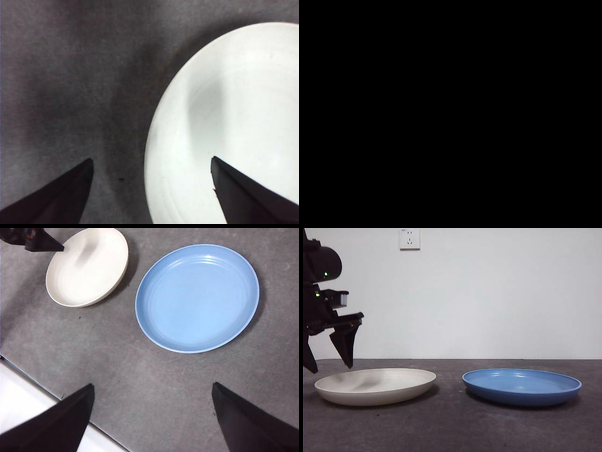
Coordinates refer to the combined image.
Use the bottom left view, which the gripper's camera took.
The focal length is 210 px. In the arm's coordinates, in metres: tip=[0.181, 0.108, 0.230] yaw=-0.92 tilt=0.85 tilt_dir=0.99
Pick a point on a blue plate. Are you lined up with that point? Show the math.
Blue plate: pixel (198, 298)
Spot straight below the gripper: (204, 415)
Error right in the picture: about 0.009 m (measured in the arm's xy plane; from this camera angle, the point appears left of the landing spot)
Error up in the picture: about 0.190 m
Picture right, in the arm's axes = (cos(yaw), sin(yaw)) = (cos(-0.92), sin(-0.92)) = (0.606, -0.796)
Picture up, in the arm's axes = (-sin(yaw), cos(yaw)) = (0.796, 0.606)
Move = error right * picture right + error up * picture up = 0.009 * (0.606, -0.796) + 0.190 * (0.796, 0.606) = (0.157, 0.108) m
Target = tip + move = (0.181, 0.108) + (0.157, 0.108) = (0.338, 0.216) m
Distance to move = sqrt(0.157^2 + 0.108^2) = 0.191 m
Lined up (within 0.02 m)? 0.191 >= 0.02, so no
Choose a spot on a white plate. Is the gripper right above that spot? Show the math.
White plate: pixel (89, 267)
Spot straight below the gripper: (204, 415)
Error right in the picture: about -0.217 m
Error up in the picture: about 0.310 m
Picture right, in the arm's axes = (cos(yaw), sin(yaw)) = (cos(-0.92), sin(-0.92)) = (0.606, -0.796)
Picture up, in the arm's axes = (-sin(yaw), cos(yaw)) = (0.796, 0.606)
Move = error right * picture right + error up * picture up = -0.217 * (0.606, -0.796) + 0.310 * (0.796, 0.606) = (0.115, 0.361) m
Target = tip + move = (0.181, 0.108) + (0.115, 0.361) = (0.296, 0.469) m
Distance to move = sqrt(0.115^2 + 0.361^2) = 0.379 m
Lined up (within 0.02 m)? 0.379 >= 0.02, so no
